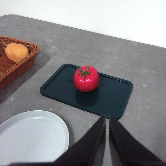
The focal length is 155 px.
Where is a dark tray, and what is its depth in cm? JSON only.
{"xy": [110, 97], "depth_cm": 48.3}
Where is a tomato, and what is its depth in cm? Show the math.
Pixel: (86, 78)
Endpoints: (73, 78), (99, 78)
Span in pixels = 99 − 73 = 26 px
Real span ≈ 7.5 cm
Distance from the camera = focal length × real span ÷ span in pixels = 155 × 7.5 ÷ 26 = 44.7 cm
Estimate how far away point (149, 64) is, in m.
0.618
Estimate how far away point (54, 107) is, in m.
0.452
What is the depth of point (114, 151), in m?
0.093
